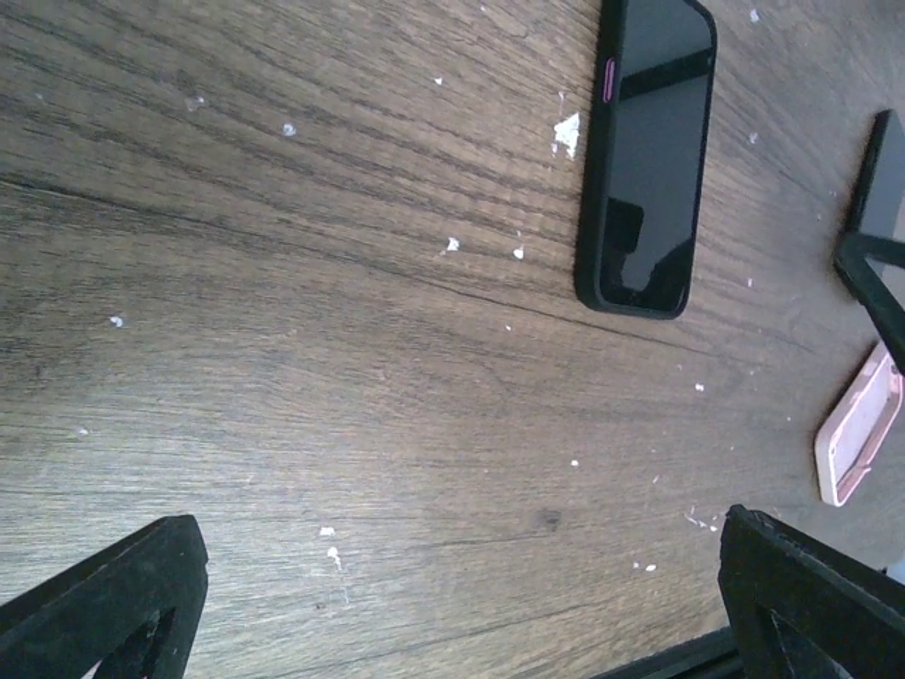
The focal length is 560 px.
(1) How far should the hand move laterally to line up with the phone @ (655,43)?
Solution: The arm's lateral step to align the jaws with the phone @ (655,43) is 8.8 cm to the right.
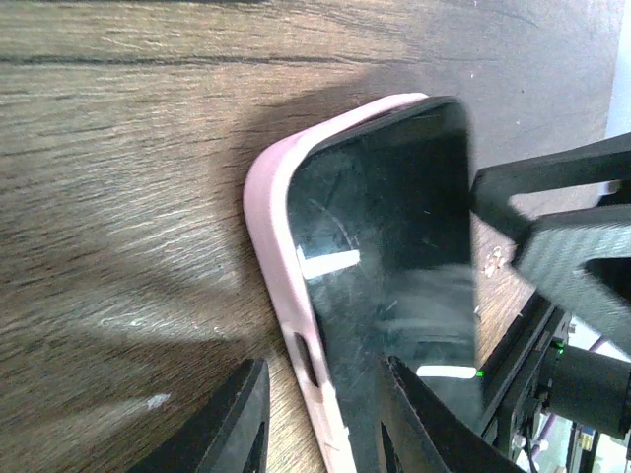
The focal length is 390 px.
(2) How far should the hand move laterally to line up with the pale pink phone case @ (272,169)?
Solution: The arm's lateral step to align the jaws with the pale pink phone case @ (272,169) is 1.0 cm to the left.
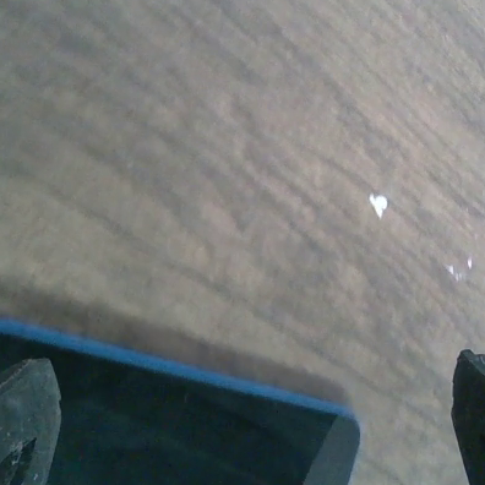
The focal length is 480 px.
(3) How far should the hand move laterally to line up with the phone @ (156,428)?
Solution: The arm's lateral step to align the jaws with the phone @ (156,428) is 3.1 cm to the left.
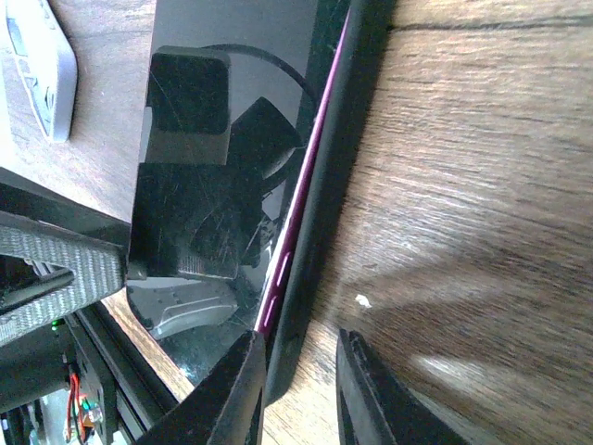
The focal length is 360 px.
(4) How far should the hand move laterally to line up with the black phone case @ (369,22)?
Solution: The arm's lateral step to align the jaws with the black phone case @ (369,22) is 1.4 cm to the right.
